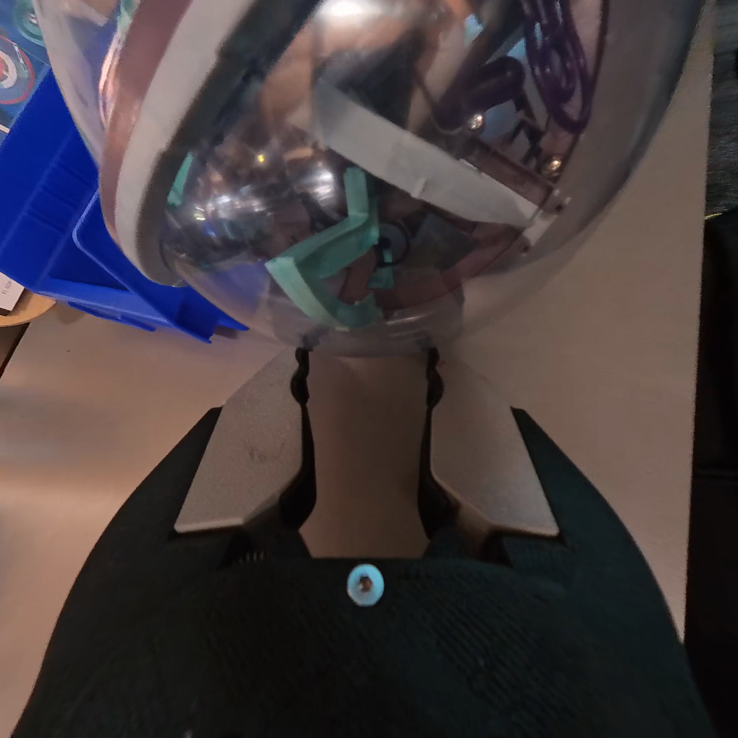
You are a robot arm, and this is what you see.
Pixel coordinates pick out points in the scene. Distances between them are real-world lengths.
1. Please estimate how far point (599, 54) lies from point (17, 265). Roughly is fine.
roughly 15 inches
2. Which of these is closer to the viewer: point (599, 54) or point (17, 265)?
point (599, 54)
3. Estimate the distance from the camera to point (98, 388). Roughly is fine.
roughly 11 inches
